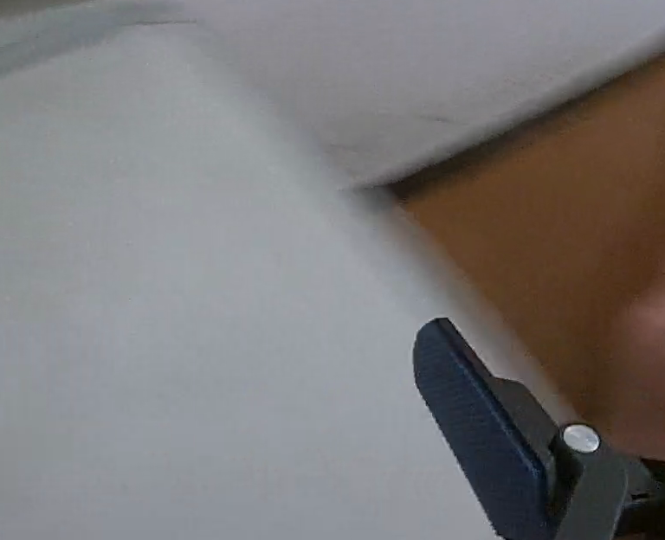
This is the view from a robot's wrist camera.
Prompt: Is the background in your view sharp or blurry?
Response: The background is blurry, with soft, smeared edges.

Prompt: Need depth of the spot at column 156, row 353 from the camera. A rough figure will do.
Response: About 18 cm

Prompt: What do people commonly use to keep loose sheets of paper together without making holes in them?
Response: A paper clip

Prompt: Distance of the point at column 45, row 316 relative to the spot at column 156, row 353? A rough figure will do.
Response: About 5 cm

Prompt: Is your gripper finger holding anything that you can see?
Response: No, nothing visible

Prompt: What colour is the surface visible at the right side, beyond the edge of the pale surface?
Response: It is a brownish orange colour.

